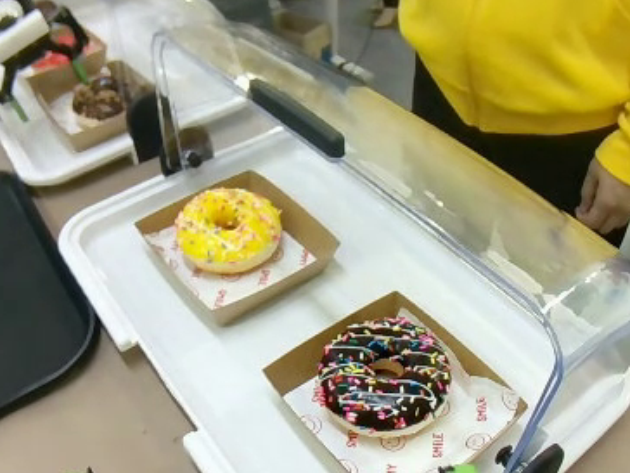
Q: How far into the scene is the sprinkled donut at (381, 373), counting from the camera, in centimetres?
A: Somewhere near 44.6 cm.
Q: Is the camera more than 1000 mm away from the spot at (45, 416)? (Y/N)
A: N
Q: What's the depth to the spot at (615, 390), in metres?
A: The spot at (615, 390) sits about 0.432 m away.
